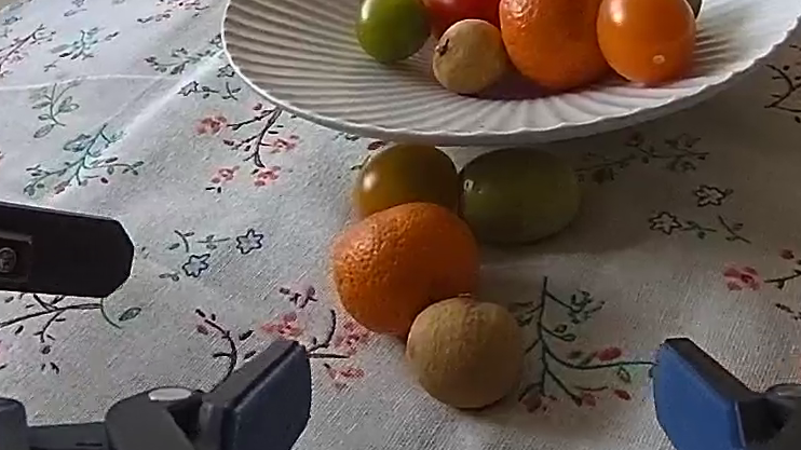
Would a line sliding down from the top of the photo reach the green fruit at (520, 196) before the small brown fruit at (466, 353)?
Answer: yes
If y grows downward from the top of the photo, does the green fruit at (520, 196) have a smaller y than the small brown fruit at (466, 353)?
Answer: yes
